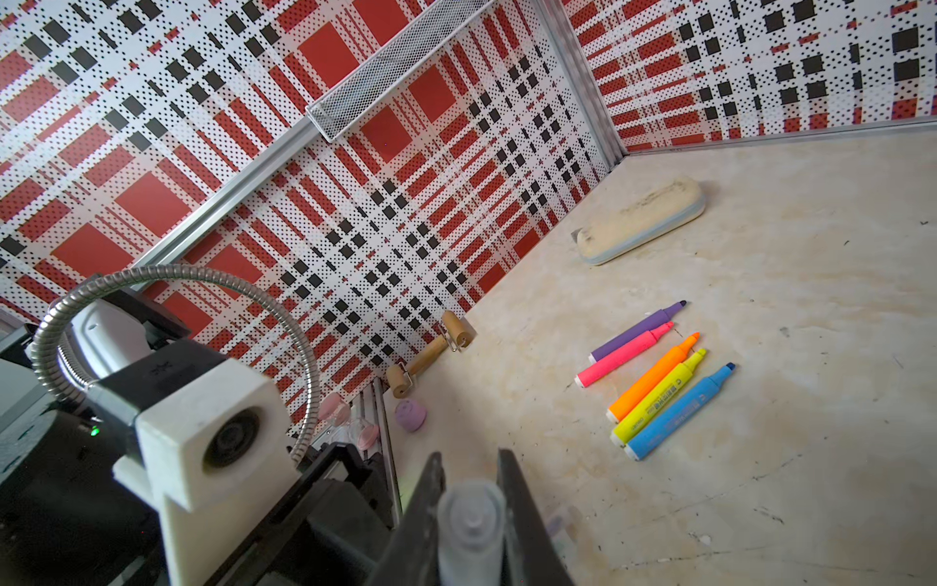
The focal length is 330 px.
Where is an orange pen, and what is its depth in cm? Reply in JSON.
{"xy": [675, 357], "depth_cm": 33.2}
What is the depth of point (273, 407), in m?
0.119
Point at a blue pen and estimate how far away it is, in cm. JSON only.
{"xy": [665, 424], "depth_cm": 29.5}
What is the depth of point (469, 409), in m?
0.477
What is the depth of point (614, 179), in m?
0.683
